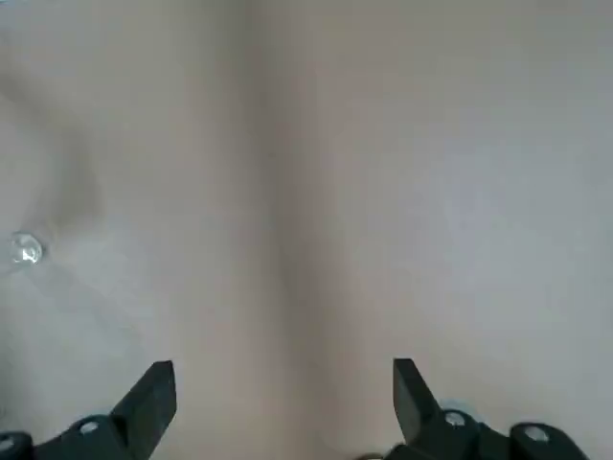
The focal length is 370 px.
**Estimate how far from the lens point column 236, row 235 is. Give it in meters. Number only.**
0.660

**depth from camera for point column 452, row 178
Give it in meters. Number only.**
0.654

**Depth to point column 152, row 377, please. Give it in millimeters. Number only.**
121

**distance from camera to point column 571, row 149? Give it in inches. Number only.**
25.7

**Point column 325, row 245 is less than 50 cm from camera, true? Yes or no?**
No

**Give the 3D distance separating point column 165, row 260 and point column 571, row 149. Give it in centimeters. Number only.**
74.9

